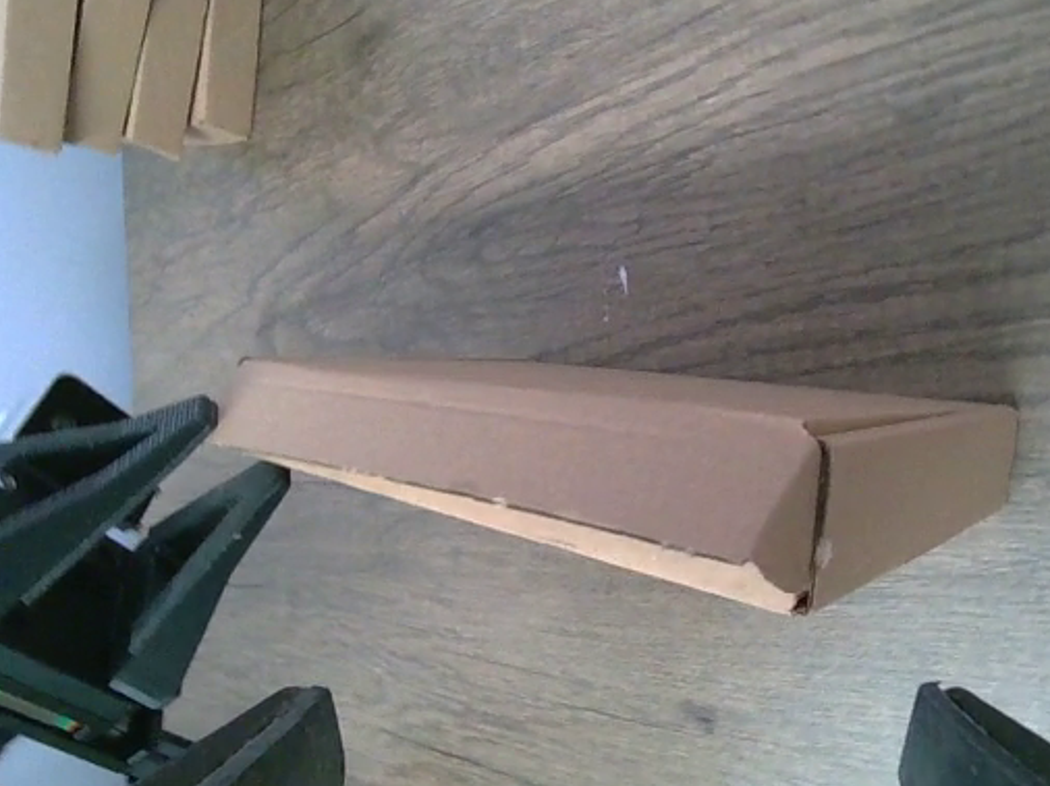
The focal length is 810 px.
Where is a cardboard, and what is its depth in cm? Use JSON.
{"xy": [772, 496], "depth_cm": 12.7}
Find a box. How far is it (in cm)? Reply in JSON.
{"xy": [104, 127], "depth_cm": 46.8}
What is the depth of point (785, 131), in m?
0.281
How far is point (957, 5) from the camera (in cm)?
24.4
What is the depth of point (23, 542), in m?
0.211
